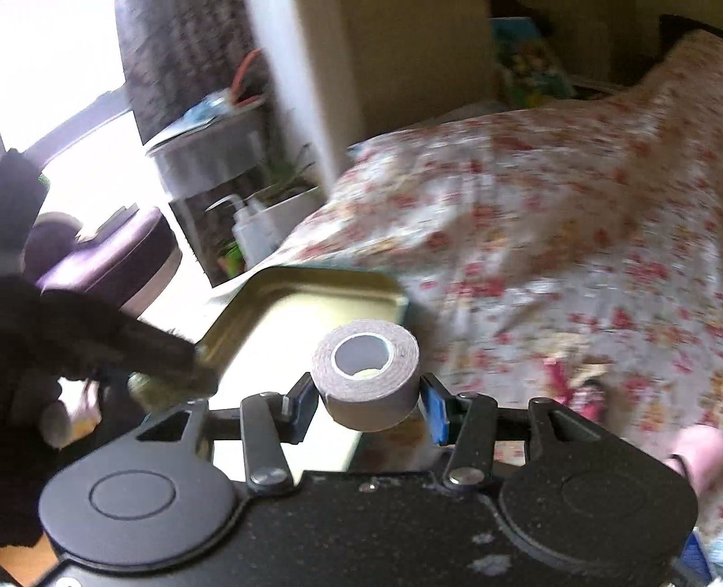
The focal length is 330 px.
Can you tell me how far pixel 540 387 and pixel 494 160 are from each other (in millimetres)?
255

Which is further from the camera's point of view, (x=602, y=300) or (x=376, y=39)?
(x=376, y=39)

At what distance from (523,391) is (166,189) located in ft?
2.744

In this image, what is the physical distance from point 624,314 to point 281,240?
0.591 meters

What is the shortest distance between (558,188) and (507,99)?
1.281 feet

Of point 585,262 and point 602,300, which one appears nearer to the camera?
point 602,300

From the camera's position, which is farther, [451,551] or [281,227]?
[281,227]

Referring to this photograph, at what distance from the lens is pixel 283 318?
0.377 metres

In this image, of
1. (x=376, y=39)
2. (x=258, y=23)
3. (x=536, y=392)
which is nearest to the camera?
(x=536, y=392)

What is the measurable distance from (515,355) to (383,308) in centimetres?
14.2

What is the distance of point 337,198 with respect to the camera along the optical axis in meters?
0.432

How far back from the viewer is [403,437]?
0.261 meters

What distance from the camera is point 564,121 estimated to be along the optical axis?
0.424 m

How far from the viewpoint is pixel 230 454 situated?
265 mm

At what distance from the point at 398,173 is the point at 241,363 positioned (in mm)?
277

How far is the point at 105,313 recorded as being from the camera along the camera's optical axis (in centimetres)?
10.2

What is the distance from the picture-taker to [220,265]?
99.9 centimetres

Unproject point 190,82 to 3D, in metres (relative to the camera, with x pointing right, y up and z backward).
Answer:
(-0.525, 0.626, -0.733)

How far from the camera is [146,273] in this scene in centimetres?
70.4

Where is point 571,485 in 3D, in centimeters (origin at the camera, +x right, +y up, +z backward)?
(3.7, -3.5, -4.7)

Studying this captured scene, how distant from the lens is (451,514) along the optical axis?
4.7 centimetres

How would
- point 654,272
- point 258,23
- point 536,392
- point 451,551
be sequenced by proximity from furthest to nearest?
point 258,23 → point 654,272 → point 536,392 → point 451,551

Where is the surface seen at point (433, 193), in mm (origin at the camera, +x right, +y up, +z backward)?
(69, 114, -357)
